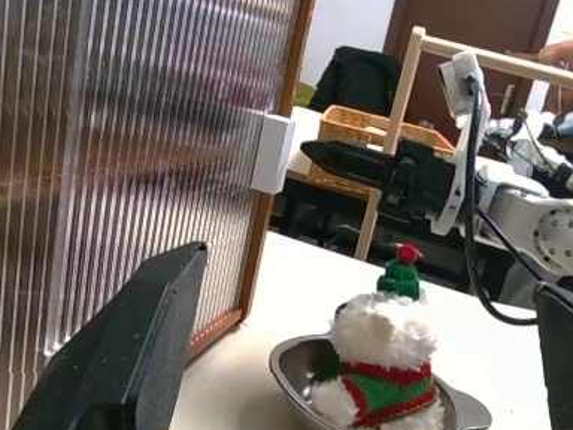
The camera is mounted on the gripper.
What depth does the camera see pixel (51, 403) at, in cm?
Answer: Approximately 6.8 centimetres.
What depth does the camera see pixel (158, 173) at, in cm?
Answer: Approximately 33.7 centimetres.
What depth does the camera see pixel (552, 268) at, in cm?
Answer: Approximately 41.1 centimetres.
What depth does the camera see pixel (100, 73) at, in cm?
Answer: Approximately 27.4 centimetres.
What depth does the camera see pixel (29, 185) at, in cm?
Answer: Approximately 24.8 centimetres.
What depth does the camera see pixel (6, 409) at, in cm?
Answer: Approximately 26.6 centimetres.
